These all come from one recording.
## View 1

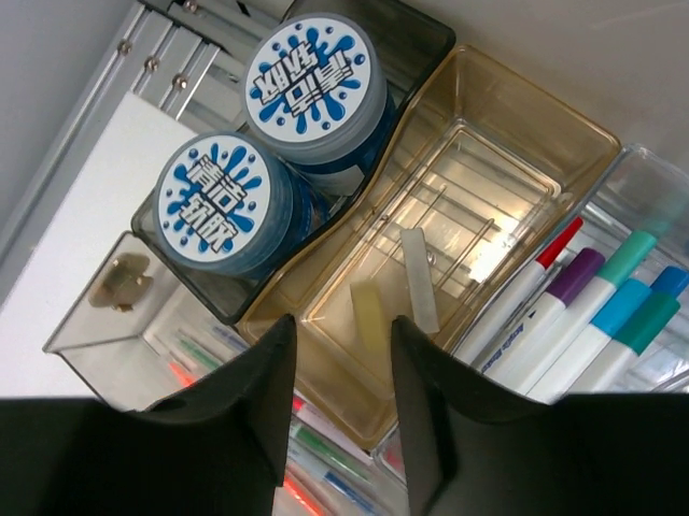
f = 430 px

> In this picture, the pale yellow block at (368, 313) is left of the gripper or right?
Right
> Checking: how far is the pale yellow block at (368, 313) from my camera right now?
24.2 cm
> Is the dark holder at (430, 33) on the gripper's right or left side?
Right
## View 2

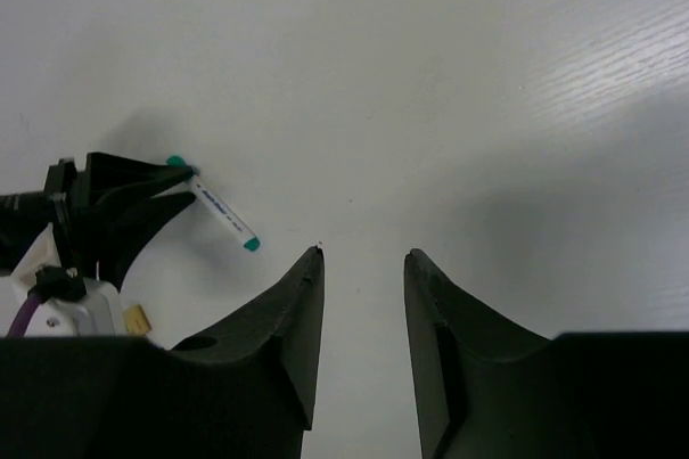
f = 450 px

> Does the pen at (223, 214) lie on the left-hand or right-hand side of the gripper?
Left
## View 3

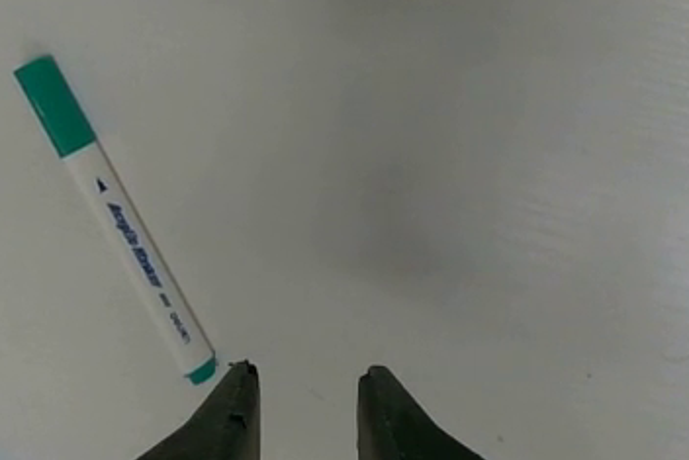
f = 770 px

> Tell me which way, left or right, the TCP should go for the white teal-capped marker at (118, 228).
Left
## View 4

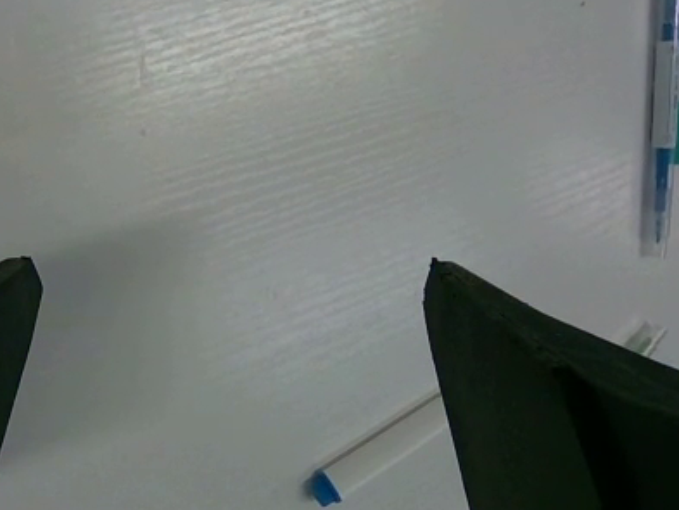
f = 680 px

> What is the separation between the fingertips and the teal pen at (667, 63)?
26.1 cm
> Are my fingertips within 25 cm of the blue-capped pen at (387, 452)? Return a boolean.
True
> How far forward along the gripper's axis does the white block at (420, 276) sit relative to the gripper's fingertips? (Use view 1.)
5.7 cm
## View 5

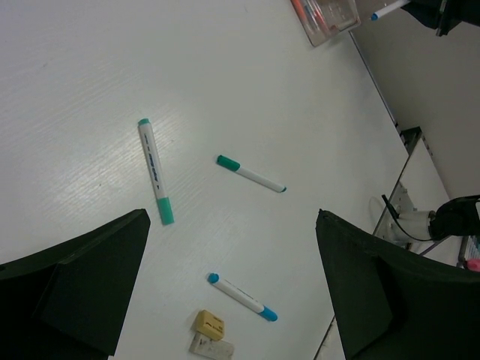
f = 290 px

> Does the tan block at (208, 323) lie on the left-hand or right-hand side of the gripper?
Left
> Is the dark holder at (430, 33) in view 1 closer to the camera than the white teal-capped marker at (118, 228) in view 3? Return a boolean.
True
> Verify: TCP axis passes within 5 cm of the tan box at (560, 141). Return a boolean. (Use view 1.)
False
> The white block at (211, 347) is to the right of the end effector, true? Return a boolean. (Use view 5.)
False
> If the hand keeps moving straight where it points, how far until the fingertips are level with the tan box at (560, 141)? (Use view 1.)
8.4 cm
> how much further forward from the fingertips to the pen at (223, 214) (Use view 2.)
16.1 cm
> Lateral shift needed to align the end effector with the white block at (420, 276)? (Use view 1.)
3.8 cm right
